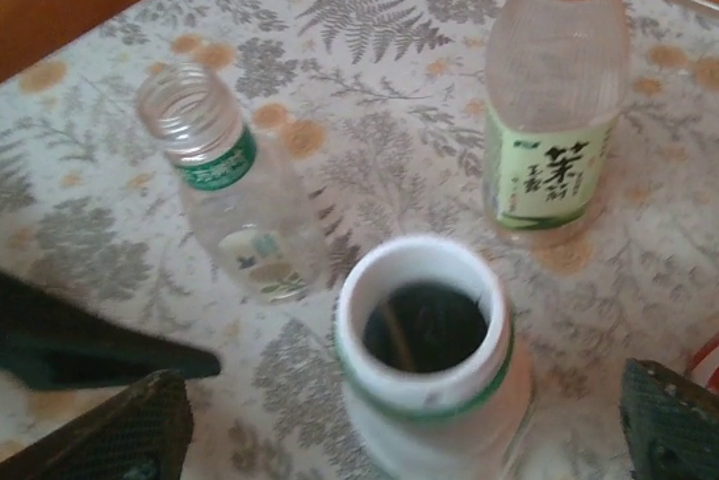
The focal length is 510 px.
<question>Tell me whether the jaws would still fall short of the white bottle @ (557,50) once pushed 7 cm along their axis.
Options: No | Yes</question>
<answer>Yes</answer>
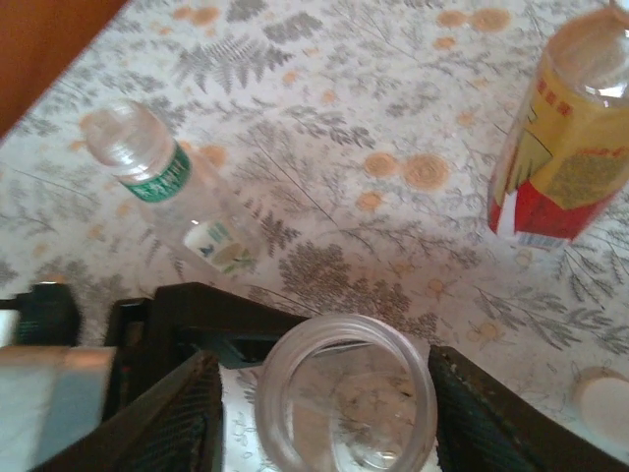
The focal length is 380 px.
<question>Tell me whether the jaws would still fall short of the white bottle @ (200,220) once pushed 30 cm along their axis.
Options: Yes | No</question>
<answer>No</answer>
